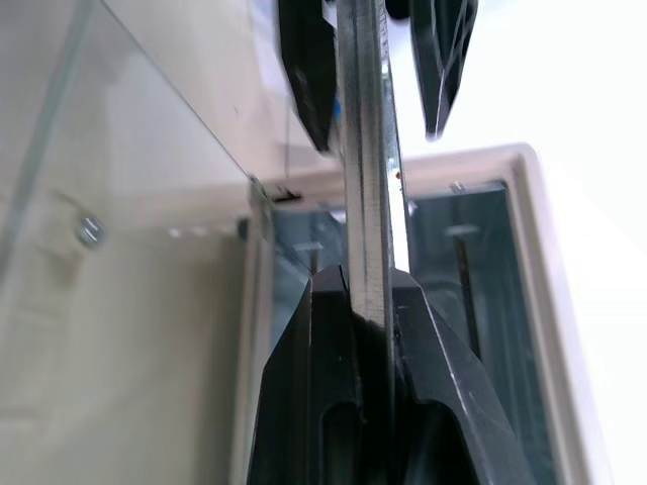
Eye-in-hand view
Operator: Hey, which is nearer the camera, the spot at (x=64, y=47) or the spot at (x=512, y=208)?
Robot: The spot at (x=64, y=47)
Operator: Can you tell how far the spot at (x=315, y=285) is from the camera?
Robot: 0.074 metres
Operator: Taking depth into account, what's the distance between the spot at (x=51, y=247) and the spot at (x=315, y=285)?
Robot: 0.140 metres
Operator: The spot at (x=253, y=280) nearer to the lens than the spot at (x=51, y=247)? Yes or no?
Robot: No
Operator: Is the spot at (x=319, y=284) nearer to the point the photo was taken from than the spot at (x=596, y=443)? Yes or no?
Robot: Yes
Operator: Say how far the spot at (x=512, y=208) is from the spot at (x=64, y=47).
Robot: 0.239 metres
